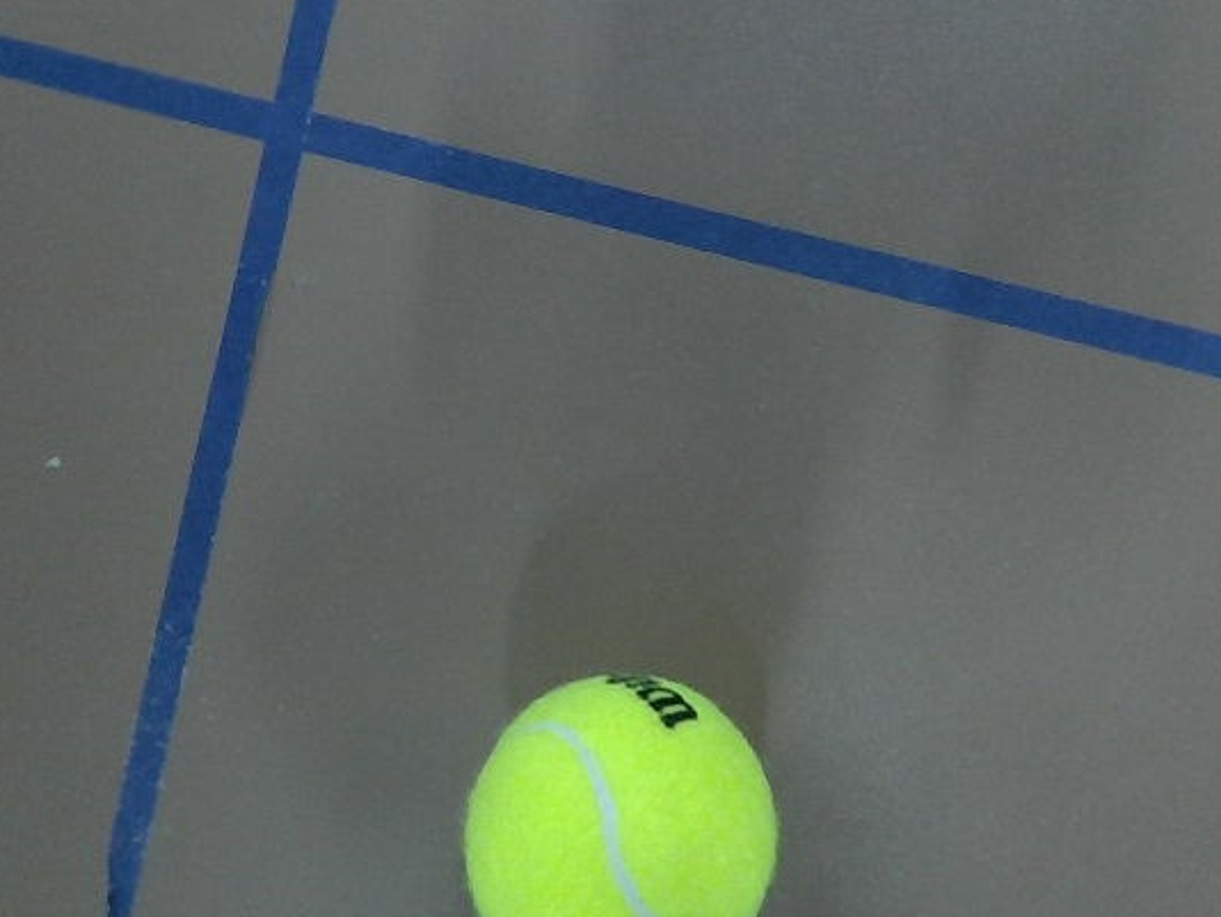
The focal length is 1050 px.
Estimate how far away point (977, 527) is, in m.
0.265
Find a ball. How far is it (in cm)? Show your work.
Position in the image: (623, 822)
Edge pixels: (467, 814), (773, 814)
Span in the image = 773 - 467 = 306 px
Real span ≈ 6.7 cm
Depth = focal length * real span / span in the image = 1050 * 6.7 / 306 = 23.0 cm
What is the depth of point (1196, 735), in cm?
26.6
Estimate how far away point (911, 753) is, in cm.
27.1
